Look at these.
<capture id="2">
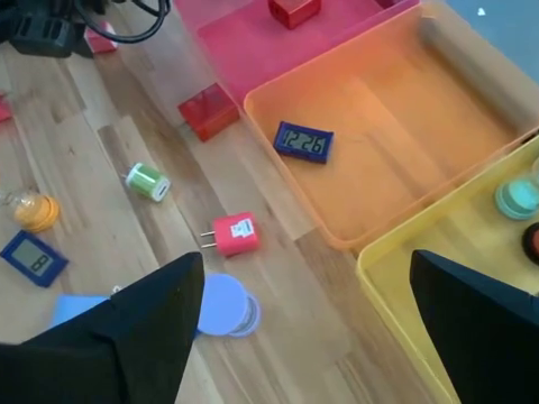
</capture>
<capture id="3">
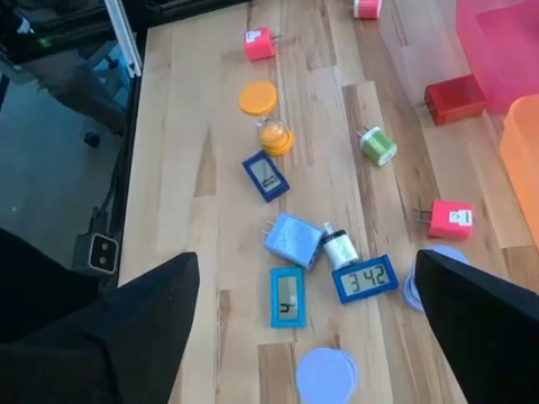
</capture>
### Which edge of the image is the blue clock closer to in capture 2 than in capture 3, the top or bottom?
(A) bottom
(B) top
B

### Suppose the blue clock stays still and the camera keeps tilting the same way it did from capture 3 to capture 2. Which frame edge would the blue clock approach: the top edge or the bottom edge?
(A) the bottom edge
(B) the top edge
B

